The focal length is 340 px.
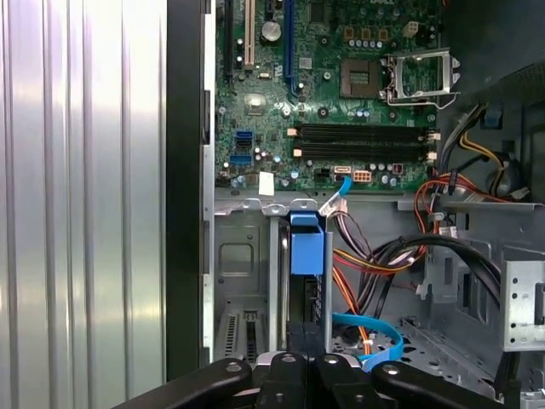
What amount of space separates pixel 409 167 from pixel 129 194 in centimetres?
30.4

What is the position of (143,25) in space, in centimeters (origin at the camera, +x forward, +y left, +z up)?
(35.4, 13.7, 19.4)

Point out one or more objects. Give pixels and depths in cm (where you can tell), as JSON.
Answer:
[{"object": "blue cable", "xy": [394, 337]}, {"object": "disk", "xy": [305, 281], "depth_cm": 22.1}, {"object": "board", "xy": [341, 111], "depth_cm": 36.0}]

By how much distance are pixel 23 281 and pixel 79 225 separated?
0.084m

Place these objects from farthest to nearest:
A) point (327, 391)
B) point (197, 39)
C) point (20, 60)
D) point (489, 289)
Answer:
point (20, 60)
point (489, 289)
point (197, 39)
point (327, 391)

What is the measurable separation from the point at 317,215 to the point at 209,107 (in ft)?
0.308

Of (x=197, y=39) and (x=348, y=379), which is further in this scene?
(x=197, y=39)

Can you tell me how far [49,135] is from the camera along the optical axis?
1.155 ft

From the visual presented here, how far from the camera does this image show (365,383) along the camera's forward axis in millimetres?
98

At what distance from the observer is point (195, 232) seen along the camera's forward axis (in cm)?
19.5

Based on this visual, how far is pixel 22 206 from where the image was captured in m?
0.352

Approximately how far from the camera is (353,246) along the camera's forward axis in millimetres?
343

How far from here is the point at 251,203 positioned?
0.692 ft

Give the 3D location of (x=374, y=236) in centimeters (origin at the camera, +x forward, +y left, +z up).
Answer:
(37.8, -11.4, -3.1)

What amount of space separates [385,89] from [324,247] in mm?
221

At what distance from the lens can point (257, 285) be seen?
1.224 ft

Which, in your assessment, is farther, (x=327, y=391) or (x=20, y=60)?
(x=20, y=60)

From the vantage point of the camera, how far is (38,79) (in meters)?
0.349
